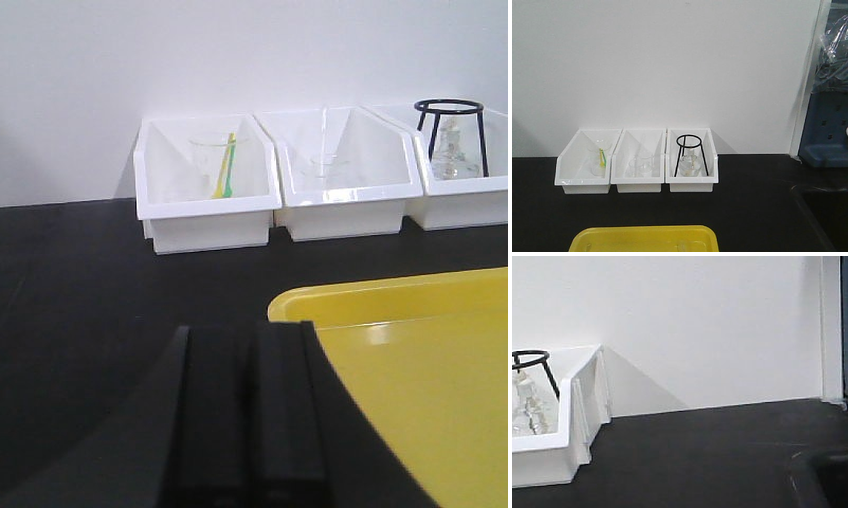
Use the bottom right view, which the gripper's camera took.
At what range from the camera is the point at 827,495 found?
23.11 inches

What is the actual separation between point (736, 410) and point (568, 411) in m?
0.274

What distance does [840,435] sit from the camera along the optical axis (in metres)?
0.645

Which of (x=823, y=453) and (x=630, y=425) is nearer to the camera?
(x=823, y=453)

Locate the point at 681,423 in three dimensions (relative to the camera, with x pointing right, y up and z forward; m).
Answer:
(0.003, -0.058, 0.758)

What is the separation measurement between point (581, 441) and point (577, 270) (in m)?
0.257

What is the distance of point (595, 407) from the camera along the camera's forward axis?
0.746m

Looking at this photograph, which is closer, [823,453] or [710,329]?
[823,453]

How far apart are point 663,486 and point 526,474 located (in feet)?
0.515

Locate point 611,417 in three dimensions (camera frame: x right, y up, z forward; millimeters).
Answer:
(-101, -53, 804)

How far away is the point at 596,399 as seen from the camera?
75.7cm

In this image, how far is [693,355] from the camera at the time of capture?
787 millimetres

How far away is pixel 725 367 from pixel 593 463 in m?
0.245

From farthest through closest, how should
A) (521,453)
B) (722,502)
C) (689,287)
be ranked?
(689,287), (521,453), (722,502)

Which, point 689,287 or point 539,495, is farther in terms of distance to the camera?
point 689,287

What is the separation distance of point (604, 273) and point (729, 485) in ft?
1.175

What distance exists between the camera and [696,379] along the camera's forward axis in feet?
2.616

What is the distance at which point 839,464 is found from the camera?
1.899ft

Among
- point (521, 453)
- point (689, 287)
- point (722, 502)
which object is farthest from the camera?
point (689, 287)

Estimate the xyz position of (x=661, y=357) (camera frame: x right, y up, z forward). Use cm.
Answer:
(-2.6, 3.6, 79.0)

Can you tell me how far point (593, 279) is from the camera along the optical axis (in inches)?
30.08

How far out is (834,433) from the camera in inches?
25.77

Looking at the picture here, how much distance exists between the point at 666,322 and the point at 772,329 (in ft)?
0.491
